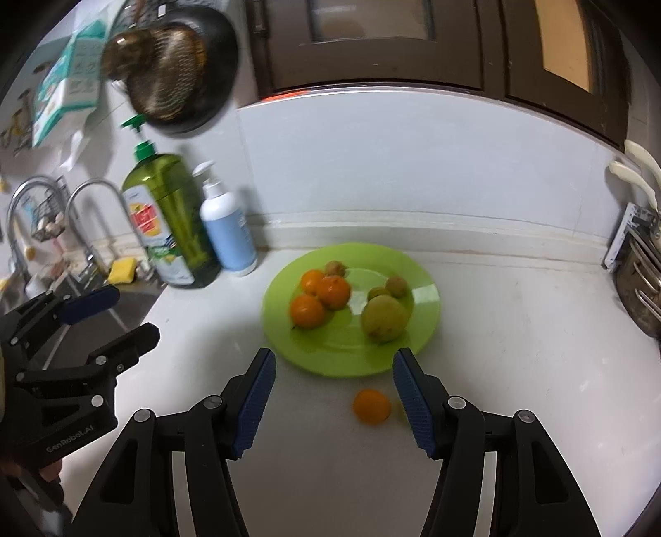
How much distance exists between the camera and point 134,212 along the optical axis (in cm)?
28.0

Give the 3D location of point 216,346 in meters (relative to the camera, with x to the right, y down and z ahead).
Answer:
(-0.151, 0.080, 0.298)

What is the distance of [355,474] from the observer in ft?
0.589

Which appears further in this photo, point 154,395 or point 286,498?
point 154,395

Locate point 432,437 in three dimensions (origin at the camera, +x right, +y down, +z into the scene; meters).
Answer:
(0.030, 0.047, 0.064)

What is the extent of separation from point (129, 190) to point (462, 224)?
50.6cm

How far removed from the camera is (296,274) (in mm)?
360

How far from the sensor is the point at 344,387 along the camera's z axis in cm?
24.7

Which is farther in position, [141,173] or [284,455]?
[141,173]

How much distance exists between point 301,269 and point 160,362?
0.811ft

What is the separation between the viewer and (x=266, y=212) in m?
0.412

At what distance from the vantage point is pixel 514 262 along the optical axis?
0.358m

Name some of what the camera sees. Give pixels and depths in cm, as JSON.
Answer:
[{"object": "green dish-soap bottle", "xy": [173, 223], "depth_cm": 30.1}, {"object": "yellow-green pear", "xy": [384, 316], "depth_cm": 25.1}, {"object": "white-and-blue pump bottle", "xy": [227, 231], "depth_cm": 33.4}, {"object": "green plate", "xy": [343, 355], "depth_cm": 26.4}]

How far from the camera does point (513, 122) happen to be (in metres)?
0.235

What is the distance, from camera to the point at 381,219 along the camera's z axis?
0.387 m

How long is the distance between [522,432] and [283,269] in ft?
1.134

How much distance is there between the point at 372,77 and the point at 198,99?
256mm

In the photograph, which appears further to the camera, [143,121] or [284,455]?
[143,121]
